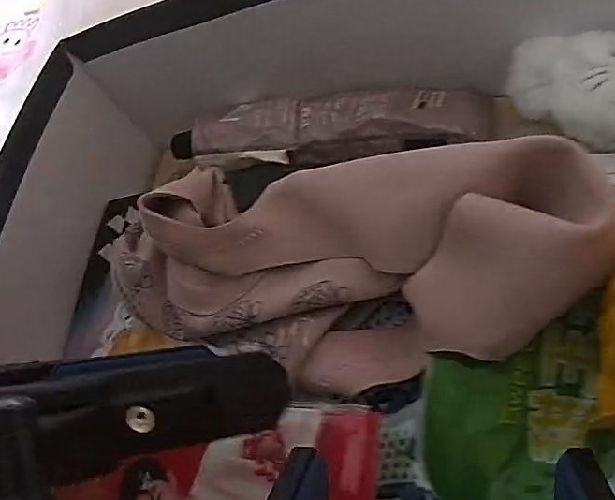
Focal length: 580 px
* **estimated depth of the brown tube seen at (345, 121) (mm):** 221
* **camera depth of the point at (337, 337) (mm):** 172
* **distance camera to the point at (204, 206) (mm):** 193
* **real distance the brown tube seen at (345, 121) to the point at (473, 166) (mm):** 85
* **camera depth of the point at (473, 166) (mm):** 145
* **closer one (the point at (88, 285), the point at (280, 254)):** point at (280, 254)
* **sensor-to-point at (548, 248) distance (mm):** 129
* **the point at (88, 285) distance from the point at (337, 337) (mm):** 136
